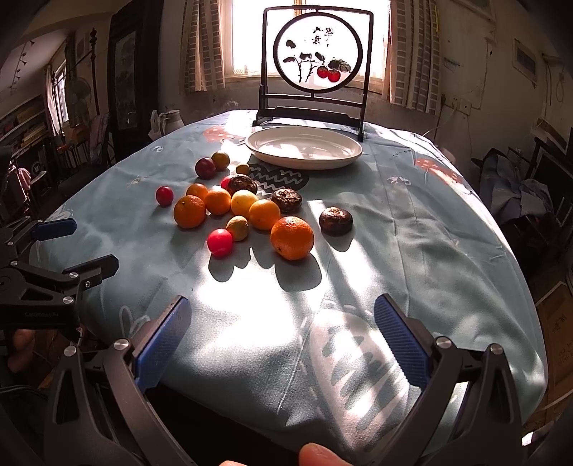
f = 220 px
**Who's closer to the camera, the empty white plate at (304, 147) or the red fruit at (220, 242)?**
The red fruit is closest.

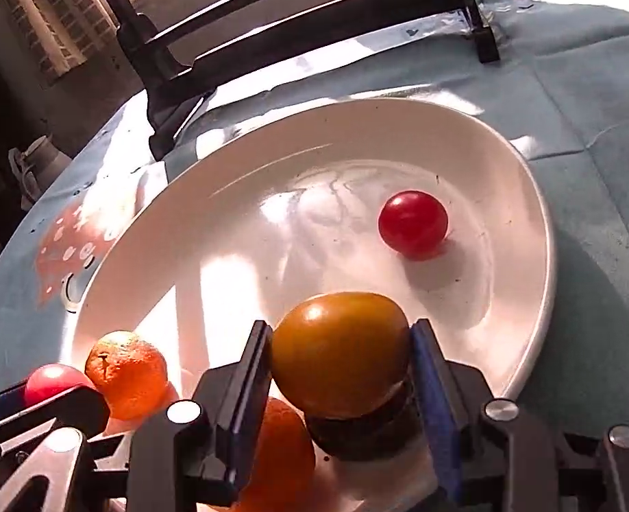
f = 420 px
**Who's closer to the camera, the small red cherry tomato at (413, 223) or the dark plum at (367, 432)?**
The dark plum is closest.

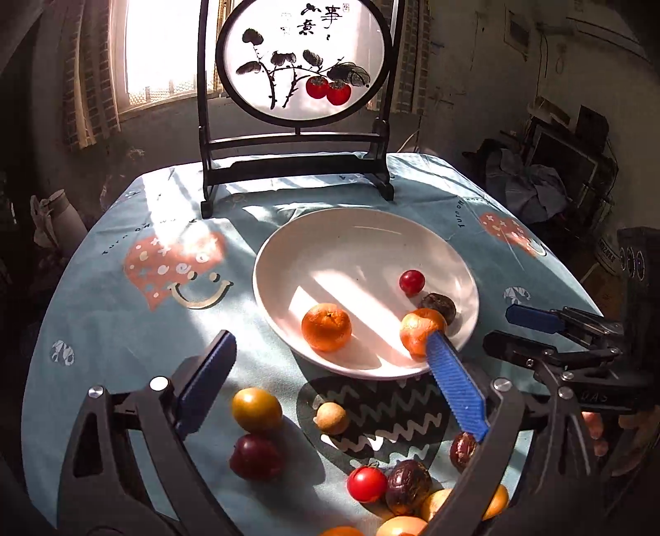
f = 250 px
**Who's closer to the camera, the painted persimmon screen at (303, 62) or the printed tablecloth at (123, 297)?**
The printed tablecloth is closest.

